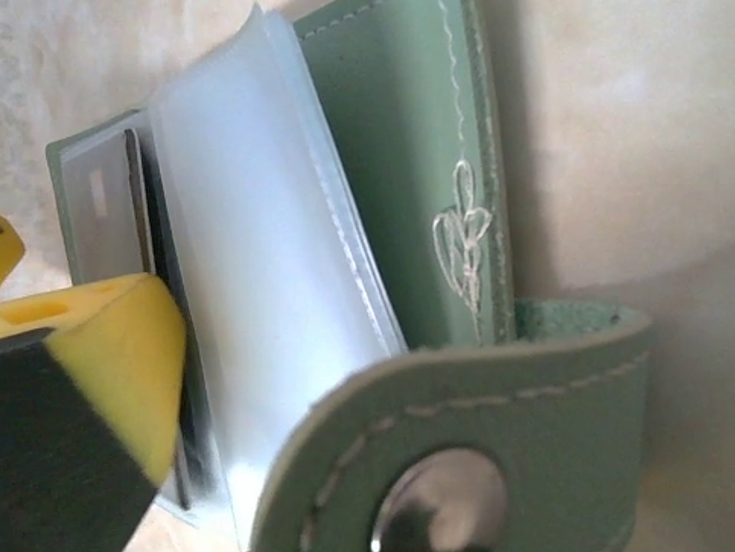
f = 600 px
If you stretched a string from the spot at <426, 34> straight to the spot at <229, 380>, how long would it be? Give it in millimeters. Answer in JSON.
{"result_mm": 73}
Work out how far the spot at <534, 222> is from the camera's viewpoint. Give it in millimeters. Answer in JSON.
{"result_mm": 71}
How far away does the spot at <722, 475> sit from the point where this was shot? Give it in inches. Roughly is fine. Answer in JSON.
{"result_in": 2}
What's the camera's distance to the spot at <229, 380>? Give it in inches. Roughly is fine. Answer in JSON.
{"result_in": 5}
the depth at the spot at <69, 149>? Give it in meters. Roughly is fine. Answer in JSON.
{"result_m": 0.16}
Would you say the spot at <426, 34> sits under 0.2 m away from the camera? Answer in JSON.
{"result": true}
